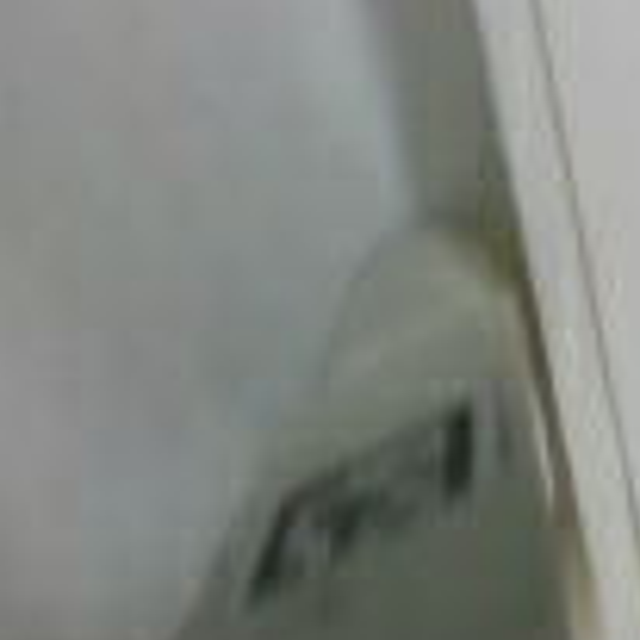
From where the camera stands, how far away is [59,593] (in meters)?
0.168

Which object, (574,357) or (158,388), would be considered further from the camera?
(158,388)

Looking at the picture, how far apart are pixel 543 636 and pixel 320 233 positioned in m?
0.085

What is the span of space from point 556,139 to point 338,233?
0.041 meters

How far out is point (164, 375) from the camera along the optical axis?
16.0 cm

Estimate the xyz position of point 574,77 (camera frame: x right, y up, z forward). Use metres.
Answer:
(0.031, 0.017, 0.120)

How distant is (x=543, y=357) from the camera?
5.07 inches

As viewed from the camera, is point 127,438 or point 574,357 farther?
point 127,438

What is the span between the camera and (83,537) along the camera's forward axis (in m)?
0.166

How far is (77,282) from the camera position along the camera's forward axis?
0.159 meters

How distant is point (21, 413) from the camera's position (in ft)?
0.537

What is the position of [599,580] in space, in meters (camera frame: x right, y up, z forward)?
(0.038, -0.020, 0.131)

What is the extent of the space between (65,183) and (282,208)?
0.111 ft

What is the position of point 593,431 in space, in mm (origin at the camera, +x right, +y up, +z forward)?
(36, -8, 128)

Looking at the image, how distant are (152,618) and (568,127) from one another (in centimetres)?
8.6

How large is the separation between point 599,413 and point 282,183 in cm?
5.3

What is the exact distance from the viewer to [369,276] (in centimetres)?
15.1

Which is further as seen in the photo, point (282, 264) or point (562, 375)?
point (282, 264)

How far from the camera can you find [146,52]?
0.497 ft

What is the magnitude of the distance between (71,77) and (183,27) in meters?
0.018

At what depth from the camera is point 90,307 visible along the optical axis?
15.9 cm
